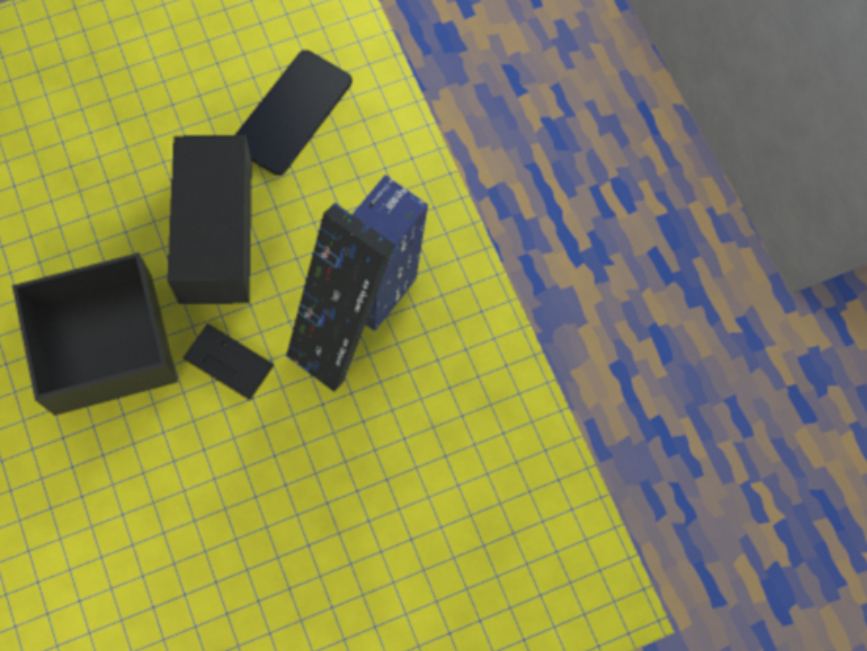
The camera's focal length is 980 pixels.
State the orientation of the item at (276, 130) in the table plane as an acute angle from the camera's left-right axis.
Approx. 58 degrees
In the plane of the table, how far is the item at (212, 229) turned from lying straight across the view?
Approx. 88 degrees
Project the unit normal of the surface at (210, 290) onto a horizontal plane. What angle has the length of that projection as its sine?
Approx. 90 degrees
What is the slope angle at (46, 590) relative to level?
Approx. 0 degrees
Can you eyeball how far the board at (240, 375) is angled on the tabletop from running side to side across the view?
Approx. 31 degrees
